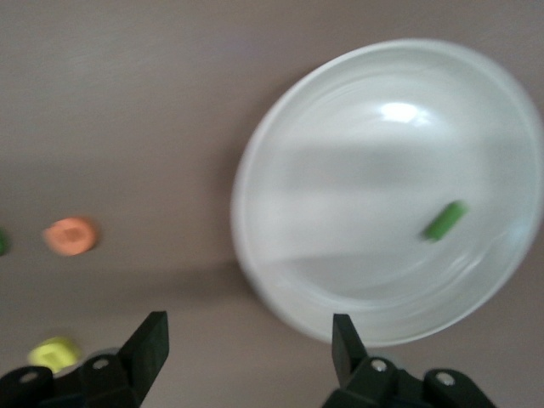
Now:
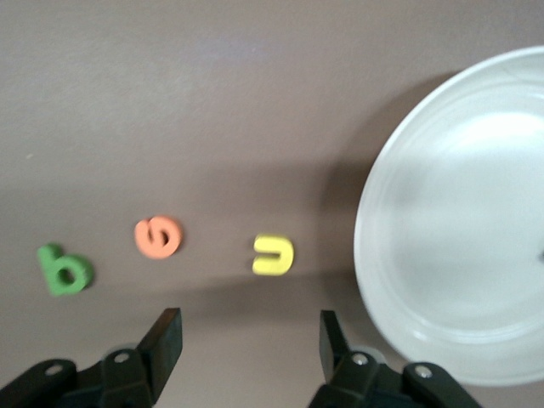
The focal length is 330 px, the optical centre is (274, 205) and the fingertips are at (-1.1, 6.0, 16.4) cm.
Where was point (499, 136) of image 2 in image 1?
[380, 122]
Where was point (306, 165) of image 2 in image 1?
[197, 155]
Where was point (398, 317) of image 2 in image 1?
[298, 296]
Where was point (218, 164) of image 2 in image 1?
[119, 157]
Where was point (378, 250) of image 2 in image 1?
[269, 237]
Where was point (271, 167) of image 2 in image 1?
[166, 157]
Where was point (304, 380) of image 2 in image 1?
[217, 357]
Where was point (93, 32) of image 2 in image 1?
out of view
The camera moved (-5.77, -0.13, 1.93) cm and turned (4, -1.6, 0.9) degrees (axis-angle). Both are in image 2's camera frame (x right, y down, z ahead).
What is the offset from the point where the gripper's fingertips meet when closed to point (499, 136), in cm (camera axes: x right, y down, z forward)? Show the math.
Same point in image 1: (380, 122)
Lens distortion: small
Without the rotation = (380, 122) rotated by (-4, 1.6, -0.9) degrees = (387, 144)
Parallax in x = 387 - 499 = -112 px
Pixels from centre = 387 - 274 = 113 px
Depth = (focal length · move right - pixels from centre · move ahead) / parallax = (330 · (-5.77) - 113 · 1.93) / (-112) = (-1904.1 - 218.09) / (-112) = -2122.19 / (-112) = 18.9 cm
Right of the camera ≈ 13.1 cm
Down from the camera ≈ -4.0 cm
From the fingertips = (right, down, depth) - fingertips = (13.1, -4.0, 18.9) - (-1.1, 6.0, 16.4) = (14.2, -10.0, 2.5) cm
Between the fingers? no
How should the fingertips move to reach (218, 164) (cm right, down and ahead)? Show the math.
Same point in image 1: (119, 157)
Lens distortion: small
Without the rotation = (119, 157) rotated by (-4, 1.6, -0.9) degrees = (131, 183)
Parallax in x = 131 - 218 = -87 px
Pixels from centre = 131 - 274 = -143 px
Depth = (focal length · move right - pixels from centre · move ahead) / parallax = (330 · (-5.77) - (-143) · 1.93) / (-87) = (-1904.1 - (-275.99)) / (-87) = -1628.11 / (-87) = 18.7 cm
Right of the camera = (x - centre x) · depth / focal length = (218 - 274) · 18.7 / 330 = -3.2 cm
Down from the camera = (y - centre y) · depth / focal length = (164 - 205) · 18.7 / 330 = -2.3 cm
From the fingertips = (right, down, depth) - fingertips = (-3.2, -2.3, 18.7) - (-1.1, 6.0, 16.4) = (-2.1, -8.3, 2.3) cm
Between the fingers? no
